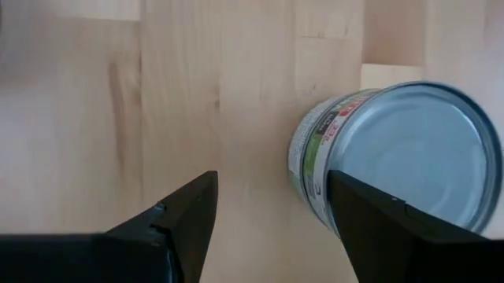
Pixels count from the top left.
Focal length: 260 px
Is the canned seafood tin at (405, 134) further left than the gripper is?
A: No
B: Yes
A
How far is the canned seafood tin at (405, 134) from me, looking through this camera?
A: 19 mm
B: 61 mm
C: 109 mm
D: 34 mm
C
